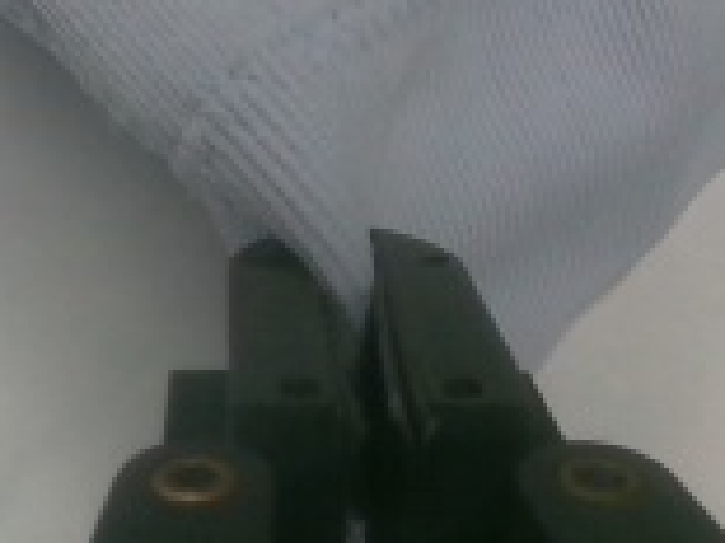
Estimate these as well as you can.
Q1. Could you estimate how far pixel (554, 212) is from the camera (inches)? Tell me briefly.
A1. Close to 5.9 inches.

Q2. Tell me the distance between the camera and pixel (315, 292). Answer in inches. Tell me briefly.
A2. Estimated at 3.9 inches.

Q3. Is pixel (418, 67) nearer to the camera than pixel (689, 231), or the other way round? Tell me briefly.
A3. Going with pixel (418, 67).

Q4. How far do you reckon pixel (282, 311) is from pixel (315, 292) (inches)? Tell me briefly.
A4. About 0.2 inches, straight-line.

Q5. How far back from the lens is pixel (713, 250) (inches)? Answer in a sentence.
A5. Its depth is about 6.9 inches.

